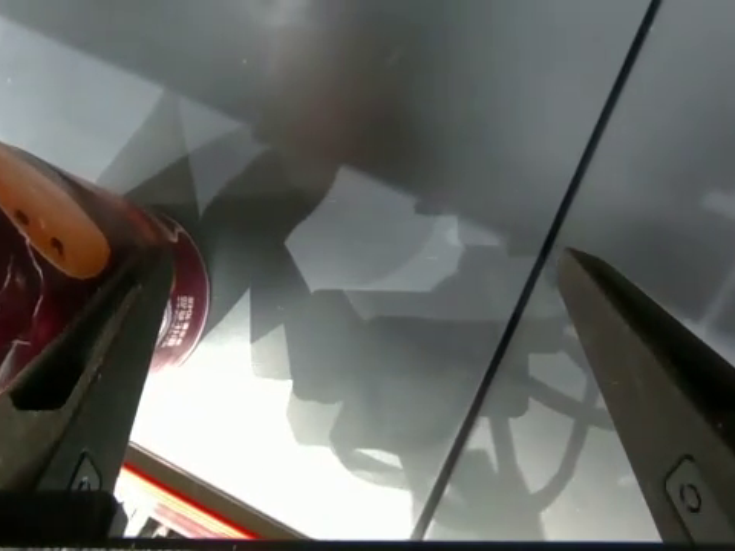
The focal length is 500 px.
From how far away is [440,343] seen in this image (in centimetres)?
19.1

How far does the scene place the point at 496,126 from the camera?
8.08 inches

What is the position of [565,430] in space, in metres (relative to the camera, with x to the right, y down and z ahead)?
(0.071, 0.056, 0.186)

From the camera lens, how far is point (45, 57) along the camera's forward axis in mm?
211

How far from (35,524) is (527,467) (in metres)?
0.165

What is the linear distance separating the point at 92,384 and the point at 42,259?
0.033 metres

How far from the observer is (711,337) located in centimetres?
19.2

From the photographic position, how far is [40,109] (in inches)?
8.18

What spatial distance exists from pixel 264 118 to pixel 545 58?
0.118 m

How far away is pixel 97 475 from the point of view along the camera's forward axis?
0.081 metres

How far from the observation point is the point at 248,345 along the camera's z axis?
19.1cm

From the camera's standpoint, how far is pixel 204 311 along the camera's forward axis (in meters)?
0.189

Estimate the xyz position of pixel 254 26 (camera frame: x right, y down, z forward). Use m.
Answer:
(-0.048, -0.106, 0.212)

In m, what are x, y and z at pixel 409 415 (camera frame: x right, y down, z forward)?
(0.016, 0.052, 0.187)

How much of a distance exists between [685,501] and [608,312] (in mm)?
34

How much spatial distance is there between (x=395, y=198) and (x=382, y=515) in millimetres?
118

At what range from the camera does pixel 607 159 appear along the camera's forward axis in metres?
0.203

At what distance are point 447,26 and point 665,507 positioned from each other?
190 millimetres
